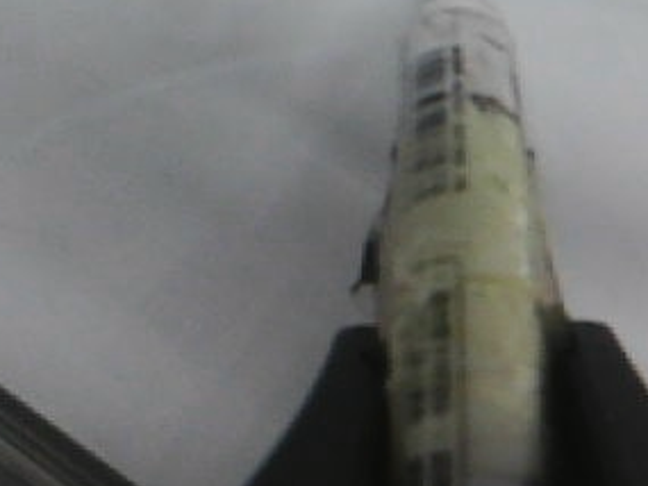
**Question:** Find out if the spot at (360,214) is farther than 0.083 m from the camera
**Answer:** Yes.

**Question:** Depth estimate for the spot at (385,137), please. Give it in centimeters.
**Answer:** Roughly 18.1 cm.

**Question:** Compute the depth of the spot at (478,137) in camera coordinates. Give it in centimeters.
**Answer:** Roughly 11.8 cm.

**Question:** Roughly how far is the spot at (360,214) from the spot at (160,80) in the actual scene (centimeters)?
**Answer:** Roughly 4.1 cm.

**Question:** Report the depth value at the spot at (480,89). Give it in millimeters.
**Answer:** Roughly 124 mm.

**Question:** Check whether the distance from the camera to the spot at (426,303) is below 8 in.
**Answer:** Yes.

